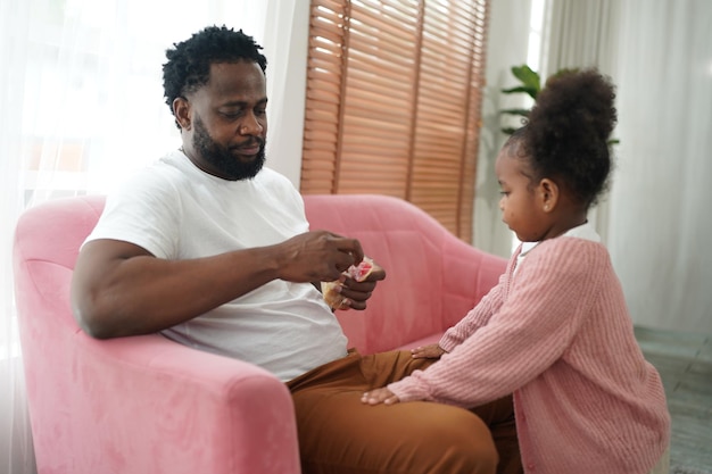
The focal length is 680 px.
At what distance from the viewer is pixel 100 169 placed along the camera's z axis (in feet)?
5.71

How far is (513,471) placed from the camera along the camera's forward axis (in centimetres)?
148

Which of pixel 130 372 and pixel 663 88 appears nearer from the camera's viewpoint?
pixel 130 372

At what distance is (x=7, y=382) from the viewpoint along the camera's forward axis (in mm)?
1552

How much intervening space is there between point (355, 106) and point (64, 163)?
4.51 ft

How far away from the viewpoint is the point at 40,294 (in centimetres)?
133

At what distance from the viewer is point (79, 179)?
5.52ft

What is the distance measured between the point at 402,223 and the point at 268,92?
67 cm

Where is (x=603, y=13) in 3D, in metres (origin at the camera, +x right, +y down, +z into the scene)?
(1.71, -1.55, 4.73)

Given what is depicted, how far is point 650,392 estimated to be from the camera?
4.38 ft

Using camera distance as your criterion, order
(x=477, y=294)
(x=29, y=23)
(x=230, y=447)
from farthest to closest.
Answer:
(x=477, y=294)
(x=29, y=23)
(x=230, y=447)

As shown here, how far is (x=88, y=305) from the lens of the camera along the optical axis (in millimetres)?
1154

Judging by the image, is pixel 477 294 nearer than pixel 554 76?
No

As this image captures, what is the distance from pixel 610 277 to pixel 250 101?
86 centimetres

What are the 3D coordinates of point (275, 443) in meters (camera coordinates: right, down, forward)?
(-0.12, 0.31, 1.03)

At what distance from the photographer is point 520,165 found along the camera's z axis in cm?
133

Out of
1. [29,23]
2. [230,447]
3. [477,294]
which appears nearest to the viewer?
[230,447]

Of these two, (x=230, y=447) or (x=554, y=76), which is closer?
(x=230, y=447)

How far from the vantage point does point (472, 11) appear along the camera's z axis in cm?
381

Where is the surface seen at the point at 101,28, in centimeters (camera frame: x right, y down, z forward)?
(-62, -51, 167)

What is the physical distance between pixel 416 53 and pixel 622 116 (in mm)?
2208

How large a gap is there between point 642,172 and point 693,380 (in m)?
1.70

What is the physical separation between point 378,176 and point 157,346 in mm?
1961
